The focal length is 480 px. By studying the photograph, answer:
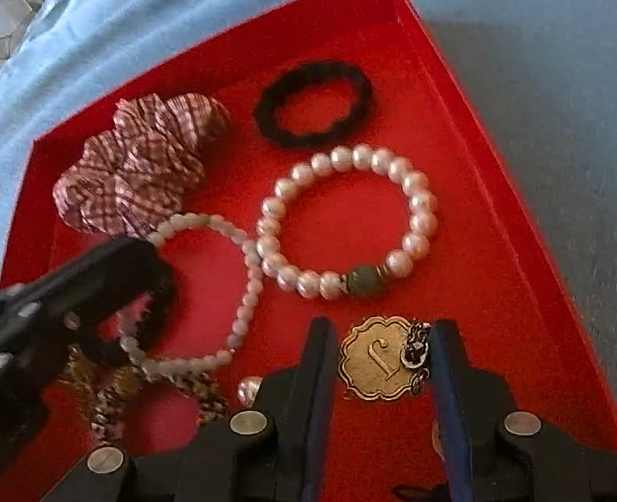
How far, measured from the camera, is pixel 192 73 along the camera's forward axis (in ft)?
0.792

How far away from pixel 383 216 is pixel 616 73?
0.122 meters

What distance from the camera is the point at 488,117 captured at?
0.182 metres

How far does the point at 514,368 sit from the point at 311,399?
7.7 centimetres

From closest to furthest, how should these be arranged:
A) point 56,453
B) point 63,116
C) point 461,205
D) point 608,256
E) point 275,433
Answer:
point 275,433 < point 608,256 < point 461,205 < point 56,453 < point 63,116

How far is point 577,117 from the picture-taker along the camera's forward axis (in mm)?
164

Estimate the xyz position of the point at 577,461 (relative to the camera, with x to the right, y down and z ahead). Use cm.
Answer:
(4.3, 3.6, 6.4)

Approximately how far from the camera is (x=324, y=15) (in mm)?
224

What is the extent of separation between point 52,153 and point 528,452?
297 mm

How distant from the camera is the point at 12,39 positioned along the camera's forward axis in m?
0.763

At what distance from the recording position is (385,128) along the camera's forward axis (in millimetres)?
198

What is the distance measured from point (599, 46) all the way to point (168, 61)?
21.9cm

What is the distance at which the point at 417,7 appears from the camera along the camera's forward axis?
0.233 m

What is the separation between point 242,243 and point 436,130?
9.3cm

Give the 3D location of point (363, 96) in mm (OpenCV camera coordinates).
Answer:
(23, -68, 200)

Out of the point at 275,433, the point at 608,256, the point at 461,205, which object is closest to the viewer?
the point at 275,433

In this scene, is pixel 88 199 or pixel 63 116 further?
pixel 63 116

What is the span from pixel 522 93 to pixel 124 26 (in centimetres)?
31.8

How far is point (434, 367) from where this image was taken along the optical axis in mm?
109

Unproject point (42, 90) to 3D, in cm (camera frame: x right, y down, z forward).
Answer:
(-24.1, -13.3, 35.6)

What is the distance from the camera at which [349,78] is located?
0.694 ft

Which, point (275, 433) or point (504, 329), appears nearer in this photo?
point (275, 433)

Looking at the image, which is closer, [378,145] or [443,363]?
[443,363]
